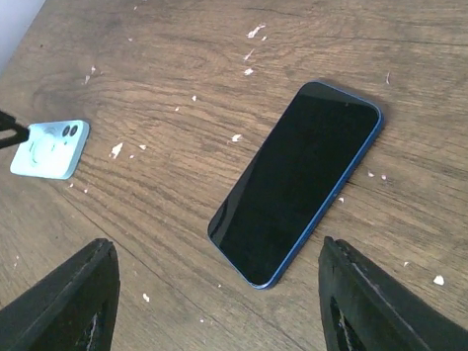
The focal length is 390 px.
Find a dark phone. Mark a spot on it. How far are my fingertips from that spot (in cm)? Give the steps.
Where the fingertips would meet: pixel (219, 262), depth ≈ 9.5 cm
Dark phone: pixel (301, 167), depth ≈ 27.3 cm
Ahead = object depth - fingertip depth = 27.3 - 9.5 = 17.8 cm
Right of the fingertips ≈ 6.1 cm
Down from the fingertips ≈ -0.3 cm
Distance = √(ahead² + right² + down²) = √(17.8² + 6.1² + (-0.3)²) = 18.8 cm
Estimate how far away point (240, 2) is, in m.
0.410
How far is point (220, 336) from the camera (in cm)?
26.3
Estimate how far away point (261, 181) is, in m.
0.289
